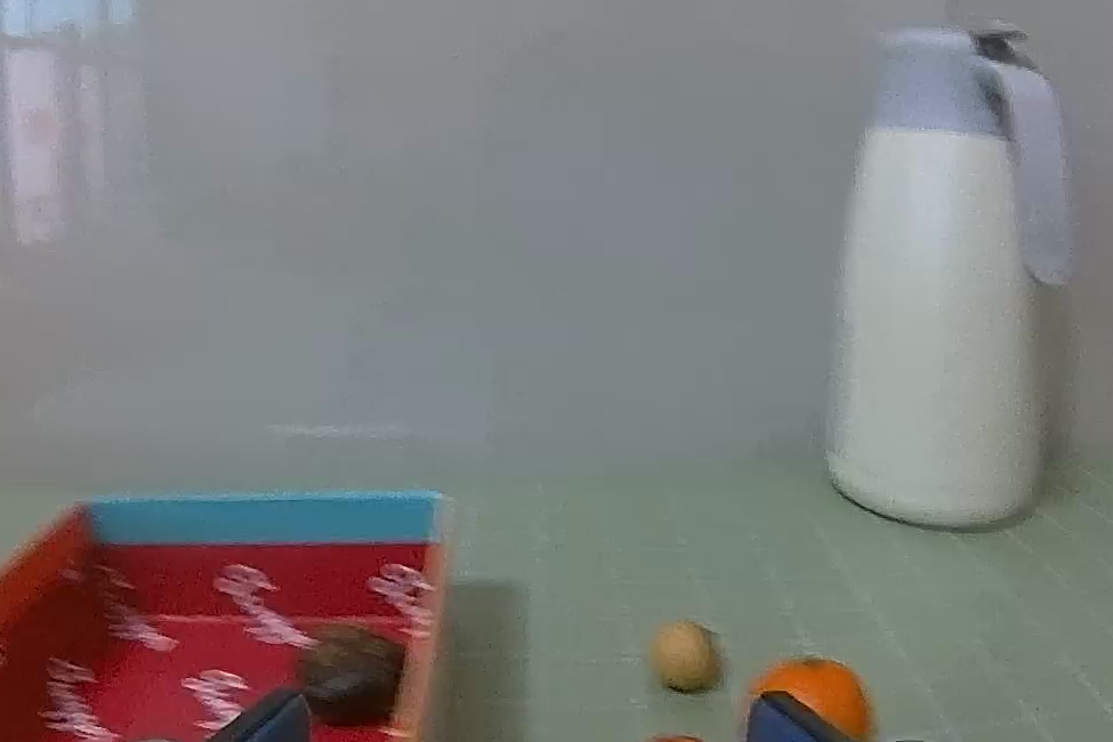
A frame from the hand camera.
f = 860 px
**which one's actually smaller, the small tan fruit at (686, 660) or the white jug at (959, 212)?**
the small tan fruit

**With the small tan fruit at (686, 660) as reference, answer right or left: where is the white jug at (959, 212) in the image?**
right

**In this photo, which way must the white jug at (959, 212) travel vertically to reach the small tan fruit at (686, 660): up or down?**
down

